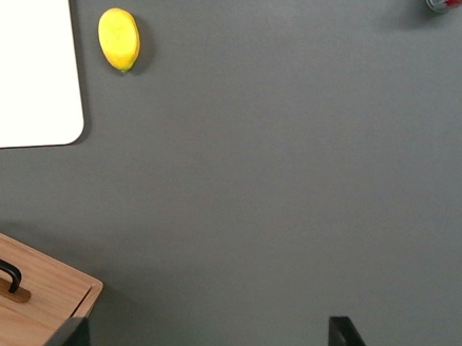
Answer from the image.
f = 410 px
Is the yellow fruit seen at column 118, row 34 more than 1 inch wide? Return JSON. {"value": true}
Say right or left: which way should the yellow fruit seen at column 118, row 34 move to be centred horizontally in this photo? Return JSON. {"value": "right"}
